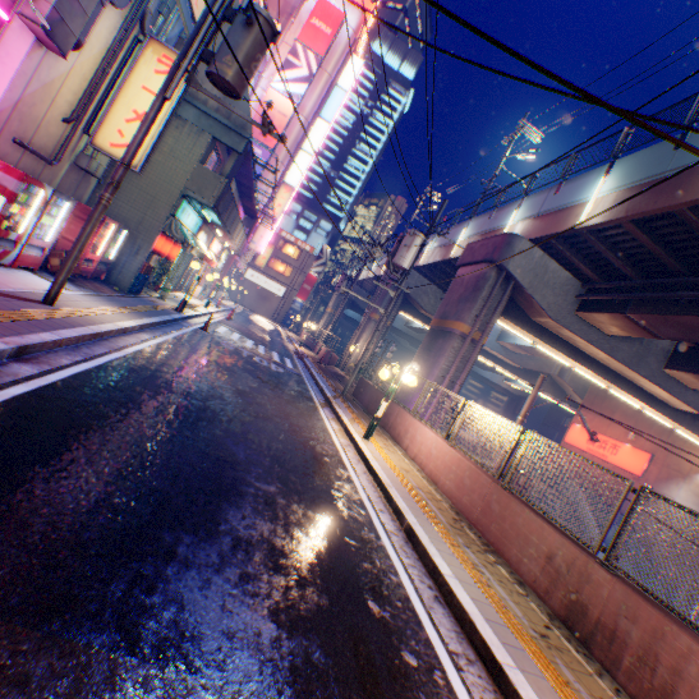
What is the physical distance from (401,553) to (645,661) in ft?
9.75

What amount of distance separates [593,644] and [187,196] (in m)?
16.4

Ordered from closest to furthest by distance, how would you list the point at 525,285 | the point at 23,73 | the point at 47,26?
1. the point at 47,26
2. the point at 23,73
3. the point at 525,285

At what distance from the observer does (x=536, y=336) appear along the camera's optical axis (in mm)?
18546

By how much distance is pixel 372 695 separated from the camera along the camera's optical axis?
10.6 feet

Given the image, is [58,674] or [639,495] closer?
[58,674]

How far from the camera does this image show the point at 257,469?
245 inches

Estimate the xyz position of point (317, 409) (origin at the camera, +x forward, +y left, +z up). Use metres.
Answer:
(13.18, 1.01, -1.91)

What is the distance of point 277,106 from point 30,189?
30.7 metres

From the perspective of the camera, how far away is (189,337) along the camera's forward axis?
13.8 metres

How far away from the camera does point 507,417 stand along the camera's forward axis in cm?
5963

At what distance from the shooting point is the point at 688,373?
56.8ft

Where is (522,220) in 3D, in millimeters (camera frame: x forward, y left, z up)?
(17675, -7608, 5697)

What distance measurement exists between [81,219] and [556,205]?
16576 millimetres

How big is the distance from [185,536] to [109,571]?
86cm

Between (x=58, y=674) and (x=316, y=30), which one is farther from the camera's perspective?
(x=316, y=30)

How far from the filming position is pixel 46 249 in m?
10.4

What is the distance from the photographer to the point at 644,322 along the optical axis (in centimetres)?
1459

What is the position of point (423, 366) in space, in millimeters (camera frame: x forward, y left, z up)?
(18121, -3309, -717)

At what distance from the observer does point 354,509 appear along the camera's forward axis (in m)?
6.67

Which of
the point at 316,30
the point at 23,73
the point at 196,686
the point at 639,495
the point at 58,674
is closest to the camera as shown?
the point at 58,674

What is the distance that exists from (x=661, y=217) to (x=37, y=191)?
16.3 meters

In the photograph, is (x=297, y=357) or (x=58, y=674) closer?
(x=58, y=674)
